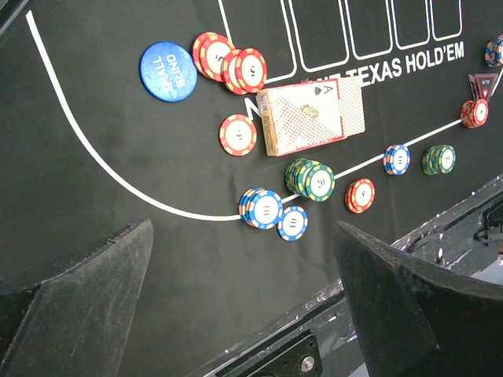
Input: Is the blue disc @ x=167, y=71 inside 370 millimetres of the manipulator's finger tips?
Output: yes
